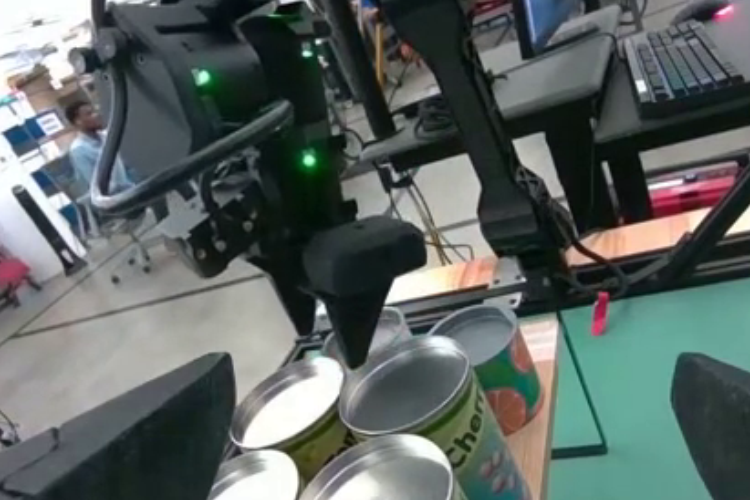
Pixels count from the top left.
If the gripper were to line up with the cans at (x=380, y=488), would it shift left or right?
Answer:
Left.
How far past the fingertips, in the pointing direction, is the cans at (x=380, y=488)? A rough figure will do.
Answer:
91 mm.
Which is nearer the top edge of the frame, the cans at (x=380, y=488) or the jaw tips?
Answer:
The jaw tips.
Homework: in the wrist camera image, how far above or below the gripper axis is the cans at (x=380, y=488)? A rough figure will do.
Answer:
Down: 100 mm.
